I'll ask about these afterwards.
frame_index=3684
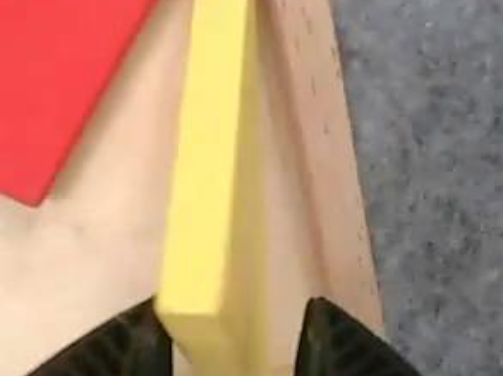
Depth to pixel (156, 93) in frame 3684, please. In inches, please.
5.8 inches
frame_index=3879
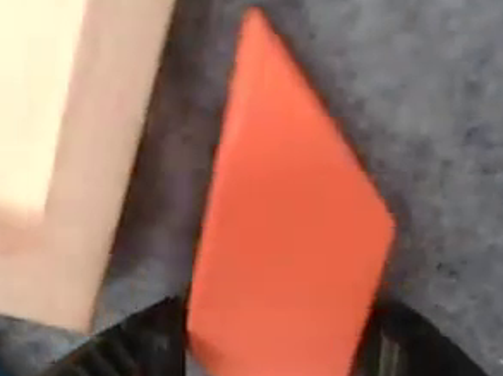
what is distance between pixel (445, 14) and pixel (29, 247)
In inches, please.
2.6 inches
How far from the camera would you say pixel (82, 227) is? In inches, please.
4.4 inches
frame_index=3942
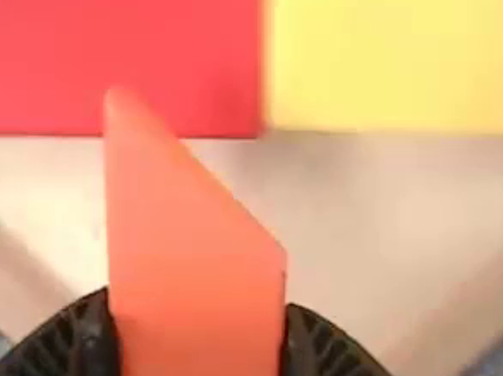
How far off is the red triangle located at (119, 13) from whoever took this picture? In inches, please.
5.5 inches
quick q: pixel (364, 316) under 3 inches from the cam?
no
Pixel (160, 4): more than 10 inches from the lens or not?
no
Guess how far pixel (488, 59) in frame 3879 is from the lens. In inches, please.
4.1 inches
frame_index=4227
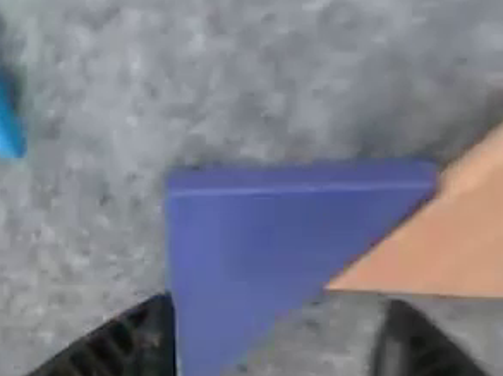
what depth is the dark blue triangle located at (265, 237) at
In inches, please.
5.5 inches
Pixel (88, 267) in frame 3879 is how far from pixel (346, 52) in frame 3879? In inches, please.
1.9 inches
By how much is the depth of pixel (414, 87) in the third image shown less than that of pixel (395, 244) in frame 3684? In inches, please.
0.9 inches
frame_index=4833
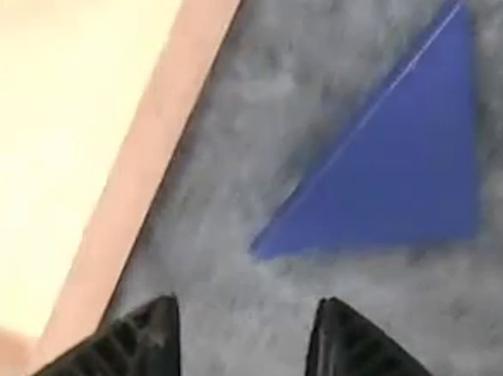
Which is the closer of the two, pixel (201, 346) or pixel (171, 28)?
pixel (171, 28)
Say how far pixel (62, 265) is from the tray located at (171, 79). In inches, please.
1.9 inches
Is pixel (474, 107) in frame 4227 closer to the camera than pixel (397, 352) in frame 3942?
yes
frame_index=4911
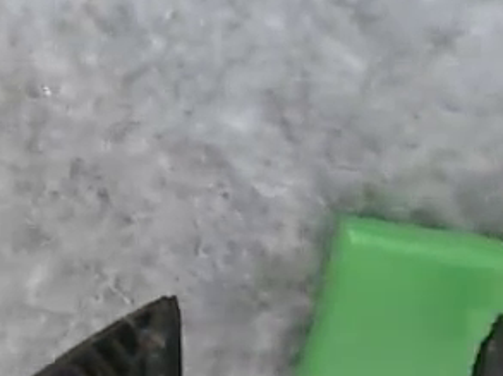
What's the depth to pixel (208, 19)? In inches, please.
4.7 inches
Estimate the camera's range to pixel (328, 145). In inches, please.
5.2 inches
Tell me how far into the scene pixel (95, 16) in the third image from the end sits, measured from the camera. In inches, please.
5.2 inches
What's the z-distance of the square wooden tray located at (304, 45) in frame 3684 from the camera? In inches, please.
5.8 inches
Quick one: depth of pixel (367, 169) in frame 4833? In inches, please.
6.3 inches
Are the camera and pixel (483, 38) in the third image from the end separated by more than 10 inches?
no
